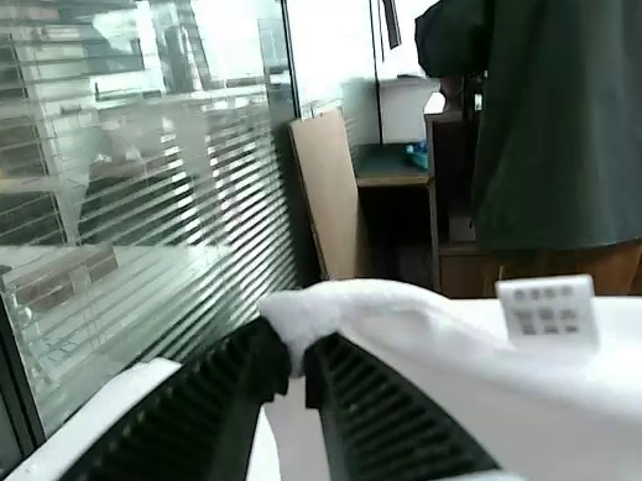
Question: Which is at a greater distance from the camera, pixel [72, 139] or pixel [273, 136]?
Answer: Pixel [273, 136]

Question: Give the depth of pixel [93, 376] relative to the camera. No need to be exact.
Answer: Approx. 92 cm

Question: Let me know the depth of pixel [339, 189]. No need to be exact.
Answer: Approx. 210 cm

Question: Which is the far one, pixel [286, 125] or pixel [359, 244]?
Answer: Pixel [359, 244]

Question: For this image, determine the depth of pixel [82, 259]. No need to be exact.
Answer: Approx. 91 cm

